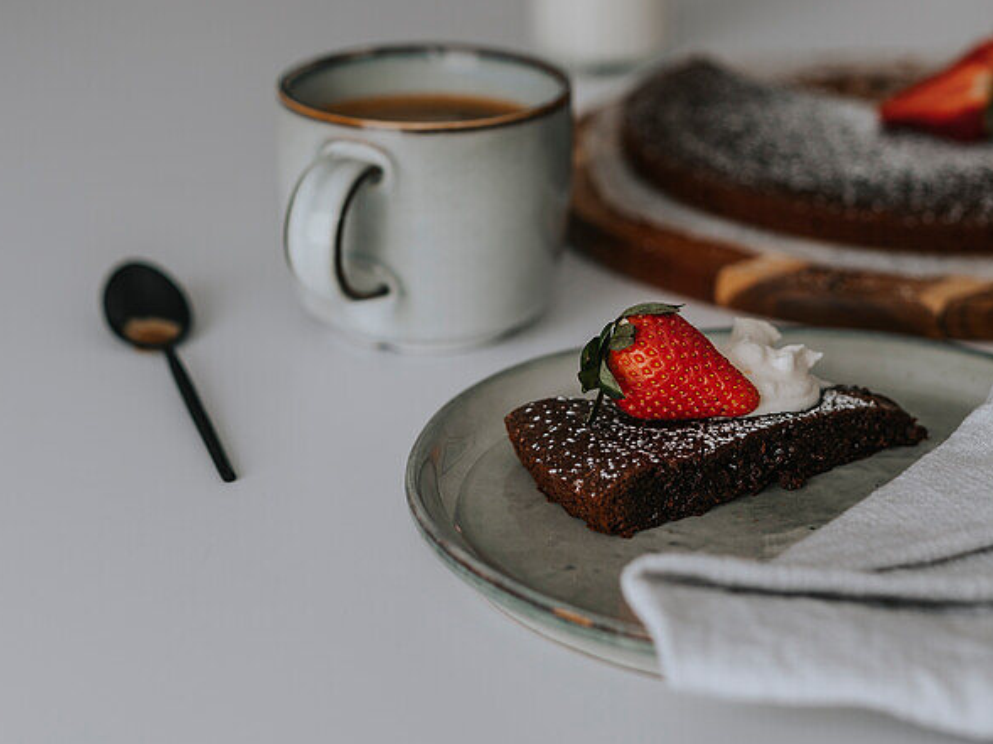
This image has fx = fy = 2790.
depth margin the chocolate cake at (948,184) over the ceramic plate at (590,562): 7.8 in
the black spoon at (161,331) minus the slice of chocolate cake at (693,454) depth: 5.3 in
sensor-to-white ceramic mug distance: 31.0 in
line length the ceramic plate at (590,562) to the chocolate cake at (948,184): 9.8 in
d(the black spoon at (161,331), the white ceramic mug at (424,193)): 3.9 in
